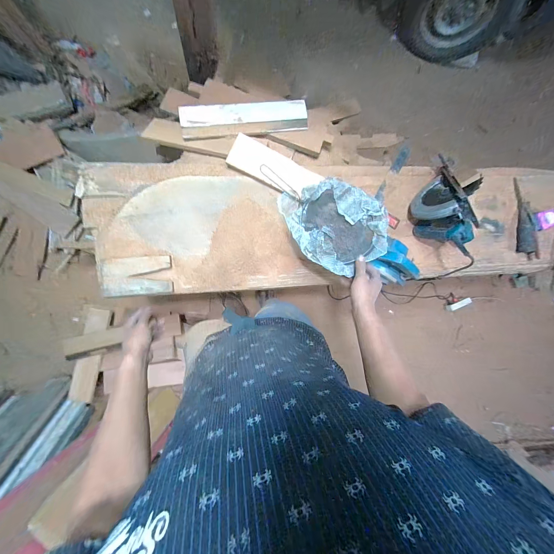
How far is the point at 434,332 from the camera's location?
1.780 metres

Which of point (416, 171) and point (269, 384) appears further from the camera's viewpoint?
point (416, 171)

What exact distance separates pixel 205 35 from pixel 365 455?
122.2 cm

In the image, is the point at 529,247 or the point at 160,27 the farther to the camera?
the point at 160,27

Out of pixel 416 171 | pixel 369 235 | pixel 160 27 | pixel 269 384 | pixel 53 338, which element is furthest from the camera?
pixel 160 27

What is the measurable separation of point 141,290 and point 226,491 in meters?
0.701

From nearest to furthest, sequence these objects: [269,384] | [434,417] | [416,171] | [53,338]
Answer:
[269,384]
[434,417]
[416,171]
[53,338]

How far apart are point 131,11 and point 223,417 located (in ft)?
6.825

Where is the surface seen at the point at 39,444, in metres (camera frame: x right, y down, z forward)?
(-0.997, 0.700, 1.000)

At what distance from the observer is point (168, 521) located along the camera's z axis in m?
0.173

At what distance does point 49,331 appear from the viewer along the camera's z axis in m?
1.231

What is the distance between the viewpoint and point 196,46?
2.809ft

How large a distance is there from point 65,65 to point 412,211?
179.9 cm

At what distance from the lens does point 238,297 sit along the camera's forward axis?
1.391 metres

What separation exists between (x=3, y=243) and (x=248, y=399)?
1.595 meters

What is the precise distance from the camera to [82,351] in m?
1.192

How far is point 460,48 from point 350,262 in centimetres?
204.9

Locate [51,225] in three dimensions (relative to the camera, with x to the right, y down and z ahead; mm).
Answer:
(-1084, -248, 1149)

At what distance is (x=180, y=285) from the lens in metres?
0.777

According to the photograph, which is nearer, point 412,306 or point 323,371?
point 323,371

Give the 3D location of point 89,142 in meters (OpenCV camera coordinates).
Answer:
(-0.870, -0.625, 1.108)

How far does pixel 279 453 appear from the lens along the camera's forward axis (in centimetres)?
20.3

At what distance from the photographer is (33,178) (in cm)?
108.8
